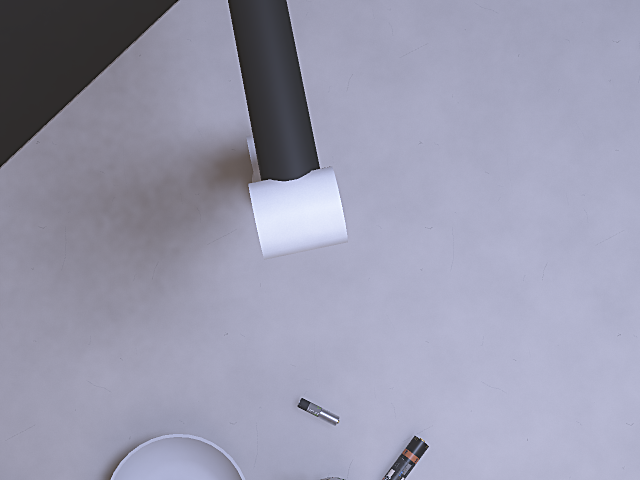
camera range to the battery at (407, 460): 1.2 m.
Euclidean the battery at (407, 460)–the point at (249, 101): 0.5 m.
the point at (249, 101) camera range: 0.8 m.
